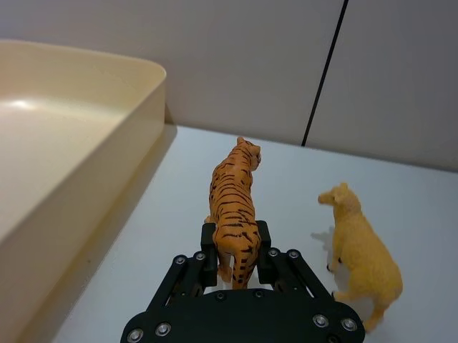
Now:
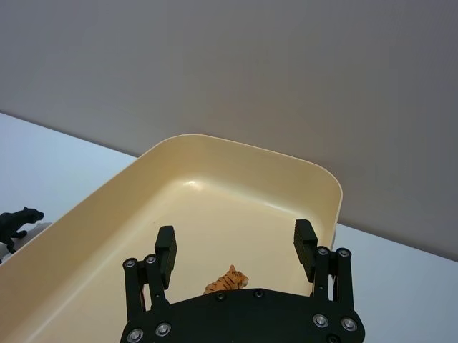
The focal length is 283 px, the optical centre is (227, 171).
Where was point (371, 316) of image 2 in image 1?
[197, 182]
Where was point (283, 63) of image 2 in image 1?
out of view
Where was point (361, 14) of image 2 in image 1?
out of view
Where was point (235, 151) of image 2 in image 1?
[66, 57]
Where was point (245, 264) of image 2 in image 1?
[78, 161]
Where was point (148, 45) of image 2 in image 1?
out of view
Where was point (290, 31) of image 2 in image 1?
out of view
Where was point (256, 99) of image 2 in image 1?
out of view
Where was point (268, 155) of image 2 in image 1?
[99, 56]
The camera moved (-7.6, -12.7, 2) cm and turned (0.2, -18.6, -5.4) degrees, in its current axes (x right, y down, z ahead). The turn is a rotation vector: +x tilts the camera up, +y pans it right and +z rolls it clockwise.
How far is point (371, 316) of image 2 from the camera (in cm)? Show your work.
Match in image 1: (197, 182)
Lens distortion: small
With the camera's turn undone = (197, 182) rotated by (-0.2, 18.6, 5.4) degrees = (289, 185)
Shift in y = 185 − 316 = -131 px
Pixels from centre = 185 − 171 = 14 px
Depth = (focal length × move down − pixels from centre × move ahead) ÷ shift = (283 × (-12.7) − 14 × 2) ÷ (-131) = (-3594.1 − 28) ÷ (-131) = -3622.1 ÷ (-131) = 27.6 cm
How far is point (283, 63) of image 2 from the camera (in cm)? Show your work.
Match in image 1: out of view, so can't triangulate
Depth ≈ 27.8 cm
